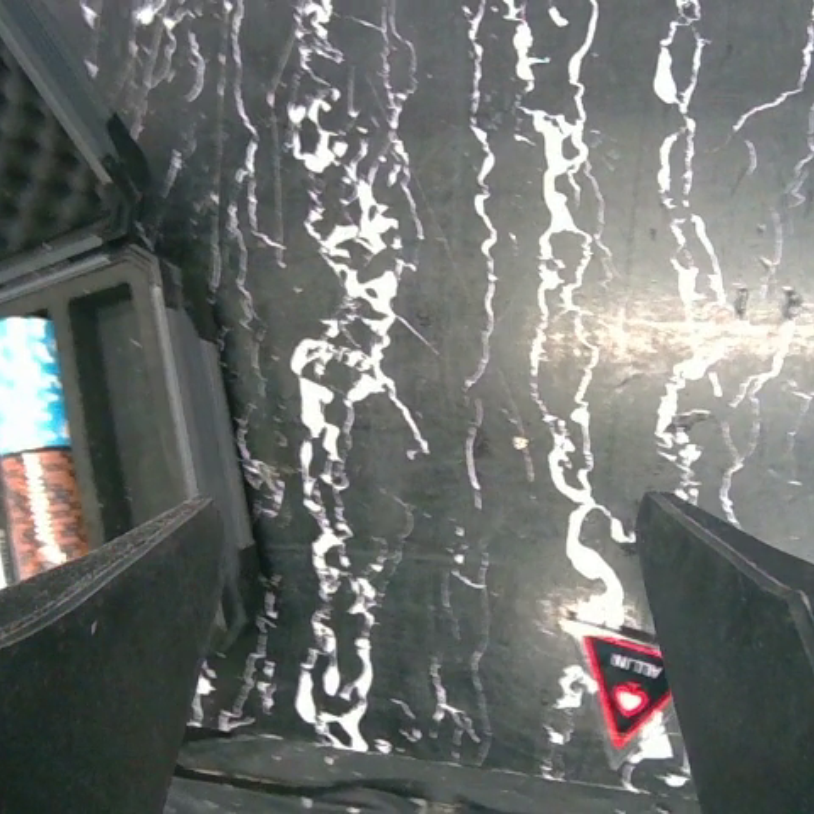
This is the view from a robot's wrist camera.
### How far do the arm's fingertips sit from the case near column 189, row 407 (centimeters)? Answer in a sentence.
Distance from the claw tips to the case is estimated at 24.9 cm.

### Determine if the red triangle is positioned left of the end effector.
No.

### Give the depth of the red triangle relative to the camera. Answer in centimeters. Answer in a sentence.
The scene depth at the red triangle is 34.0 cm.

